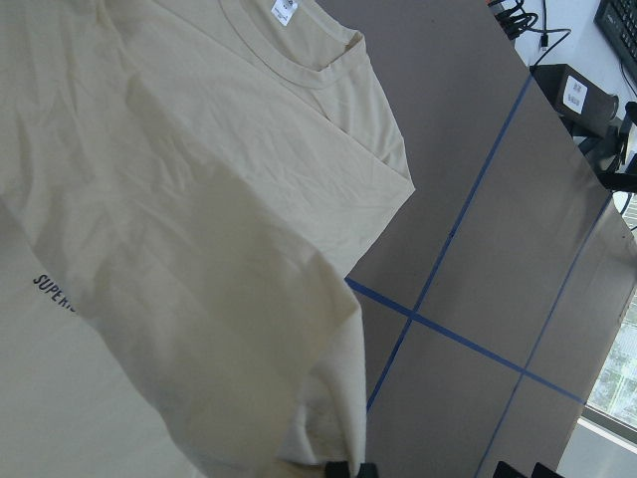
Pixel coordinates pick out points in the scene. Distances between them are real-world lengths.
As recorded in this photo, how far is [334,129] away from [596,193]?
682 mm

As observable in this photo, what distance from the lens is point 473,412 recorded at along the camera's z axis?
835 mm

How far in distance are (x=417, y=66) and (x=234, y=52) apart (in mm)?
241

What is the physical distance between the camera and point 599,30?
0.97 metres

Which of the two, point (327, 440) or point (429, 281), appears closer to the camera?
point (327, 440)

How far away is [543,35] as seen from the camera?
33.22 inches

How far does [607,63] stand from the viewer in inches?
40.15

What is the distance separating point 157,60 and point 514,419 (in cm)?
93.0

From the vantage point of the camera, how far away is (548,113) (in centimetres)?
74.8

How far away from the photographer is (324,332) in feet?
0.62

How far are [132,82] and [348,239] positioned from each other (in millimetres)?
280

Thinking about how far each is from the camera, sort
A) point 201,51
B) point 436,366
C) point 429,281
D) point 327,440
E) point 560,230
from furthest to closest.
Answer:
point 560,230 → point 436,366 → point 429,281 → point 201,51 → point 327,440

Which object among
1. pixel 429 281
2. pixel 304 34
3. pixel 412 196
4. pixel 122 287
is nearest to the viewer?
pixel 122 287

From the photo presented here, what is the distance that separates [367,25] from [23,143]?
35.6 centimetres

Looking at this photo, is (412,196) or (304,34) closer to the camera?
(304,34)

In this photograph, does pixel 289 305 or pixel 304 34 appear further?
pixel 304 34

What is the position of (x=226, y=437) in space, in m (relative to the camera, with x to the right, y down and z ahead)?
(-0.035, 0.074, 0.175)

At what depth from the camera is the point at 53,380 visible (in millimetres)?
386

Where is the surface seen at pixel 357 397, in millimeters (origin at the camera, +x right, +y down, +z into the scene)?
(15, 59, 174)

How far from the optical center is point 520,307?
0.85 meters

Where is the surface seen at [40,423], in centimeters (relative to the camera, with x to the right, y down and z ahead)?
(-23.4, 15.3, 38.7)

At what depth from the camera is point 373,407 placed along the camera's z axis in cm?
65.8
